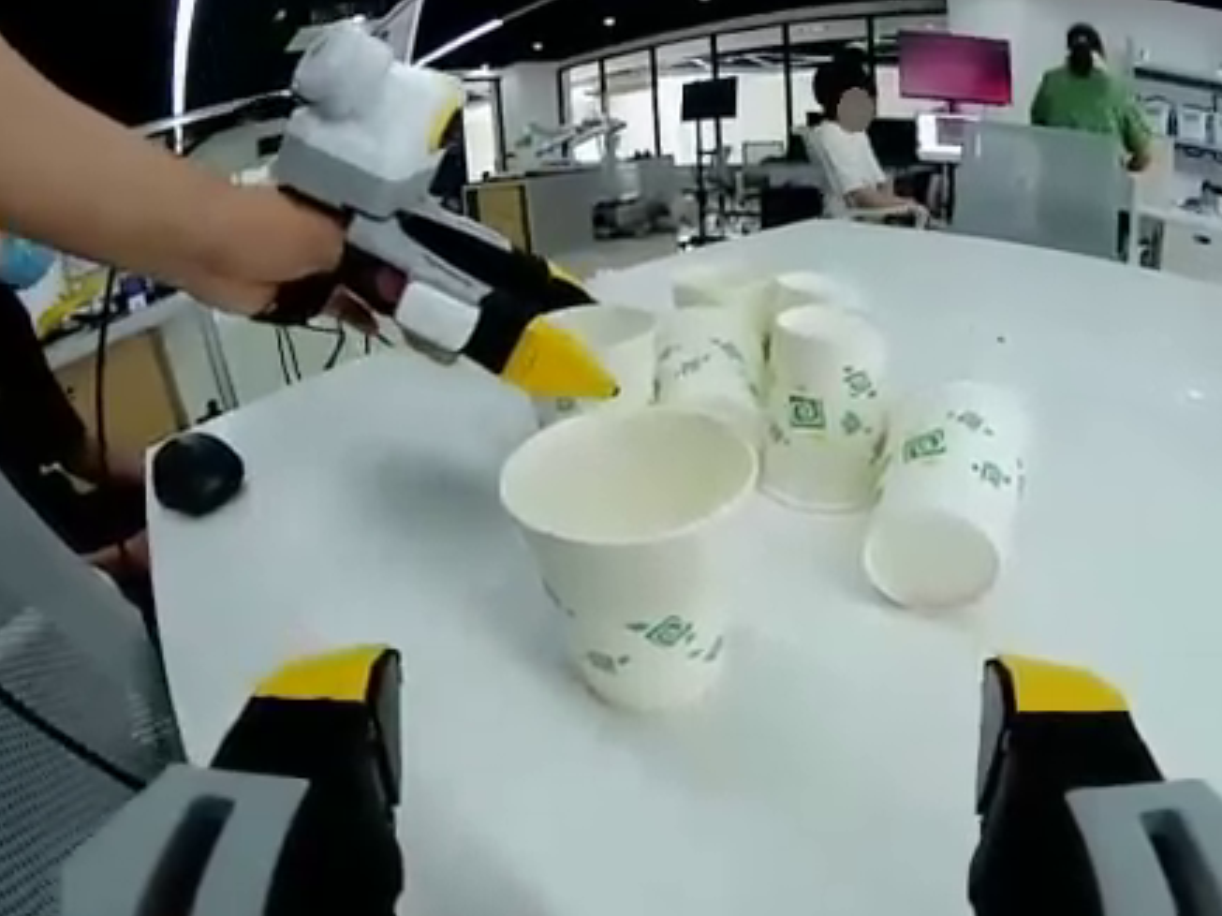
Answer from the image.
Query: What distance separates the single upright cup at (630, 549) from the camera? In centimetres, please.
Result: 14 centimetres
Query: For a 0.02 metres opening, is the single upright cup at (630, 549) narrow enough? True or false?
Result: False
